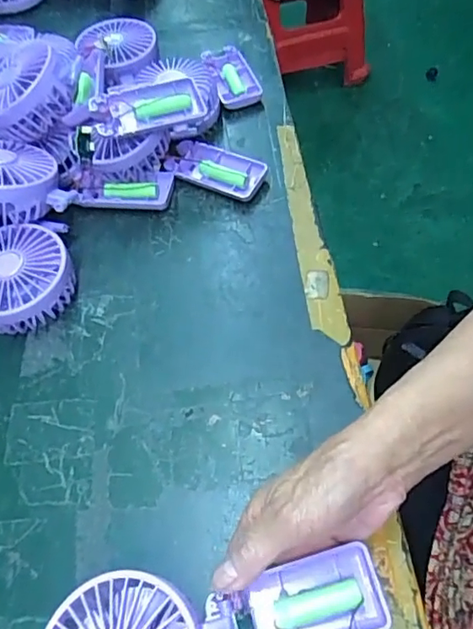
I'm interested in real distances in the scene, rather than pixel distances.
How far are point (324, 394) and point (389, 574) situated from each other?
0.392 feet

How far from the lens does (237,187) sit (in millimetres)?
490

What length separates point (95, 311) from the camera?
44.9cm

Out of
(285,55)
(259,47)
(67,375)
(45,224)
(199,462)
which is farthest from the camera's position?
(285,55)

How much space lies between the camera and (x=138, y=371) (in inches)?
16.41

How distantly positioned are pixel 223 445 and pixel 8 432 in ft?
0.517

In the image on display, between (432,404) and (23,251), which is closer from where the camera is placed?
(432,404)

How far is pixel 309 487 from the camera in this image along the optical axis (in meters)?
0.283

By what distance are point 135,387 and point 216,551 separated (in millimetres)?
129

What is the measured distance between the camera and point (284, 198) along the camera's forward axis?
490mm

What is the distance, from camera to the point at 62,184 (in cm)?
50.6

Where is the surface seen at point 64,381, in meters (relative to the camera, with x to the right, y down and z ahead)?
(-0.129, 0.050, 0.417)

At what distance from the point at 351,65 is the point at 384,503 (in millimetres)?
1715

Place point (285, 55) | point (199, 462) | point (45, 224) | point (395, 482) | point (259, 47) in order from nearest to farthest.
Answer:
point (395, 482) → point (199, 462) → point (45, 224) → point (259, 47) → point (285, 55)

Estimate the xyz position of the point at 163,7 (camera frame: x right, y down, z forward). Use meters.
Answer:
(-0.095, -0.402, 0.690)

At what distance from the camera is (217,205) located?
0.493m

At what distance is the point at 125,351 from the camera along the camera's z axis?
1.404 ft

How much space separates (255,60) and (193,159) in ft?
0.603

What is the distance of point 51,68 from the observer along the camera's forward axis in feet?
1.465

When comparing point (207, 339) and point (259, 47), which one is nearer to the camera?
point (207, 339)

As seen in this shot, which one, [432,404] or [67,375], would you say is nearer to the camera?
[432,404]

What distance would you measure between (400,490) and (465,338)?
0.104 m

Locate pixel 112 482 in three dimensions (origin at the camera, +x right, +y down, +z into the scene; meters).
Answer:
(-0.083, 0.113, 0.375)
